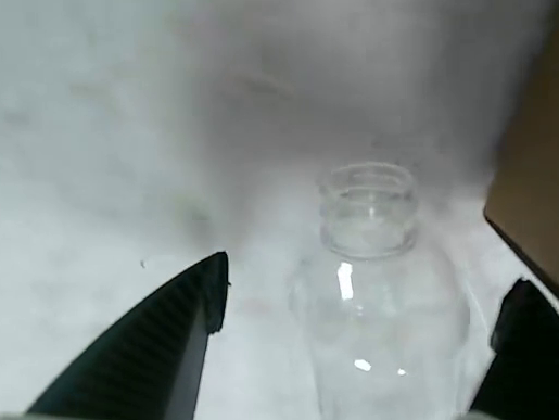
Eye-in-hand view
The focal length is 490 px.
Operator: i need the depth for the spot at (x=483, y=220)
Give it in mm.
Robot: 161 millimeters.
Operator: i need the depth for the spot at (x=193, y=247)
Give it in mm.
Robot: 155 millimeters.
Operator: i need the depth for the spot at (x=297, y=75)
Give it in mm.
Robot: 134 millimeters.
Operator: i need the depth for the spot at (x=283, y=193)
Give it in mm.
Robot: 150 millimeters.
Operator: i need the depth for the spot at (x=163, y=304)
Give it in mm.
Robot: 114 millimeters.
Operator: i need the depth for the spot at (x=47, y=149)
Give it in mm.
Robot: 137 millimeters.
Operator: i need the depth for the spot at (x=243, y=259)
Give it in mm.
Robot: 159 millimeters.
